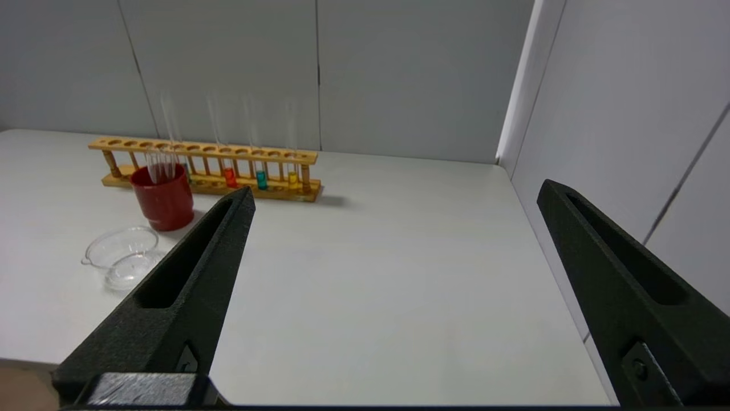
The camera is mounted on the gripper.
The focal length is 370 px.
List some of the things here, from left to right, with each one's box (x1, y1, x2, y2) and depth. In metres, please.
1. clear glass dish: [81, 227, 165, 291]; 0.549 m
2. wooden test tube rack: [88, 136, 321, 202]; 0.694 m
3. red cup: [130, 164, 194, 231]; 0.574 m
4. glass test tube: [160, 90, 192, 184]; 0.838 m
5. glass test tube: [207, 92, 238, 188]; 0.677 m
6. glass test tube: [242, 94, 268, 190]; 0.818 m
7. glass test tube: [285, 98, 299, 190]; 0.813 m

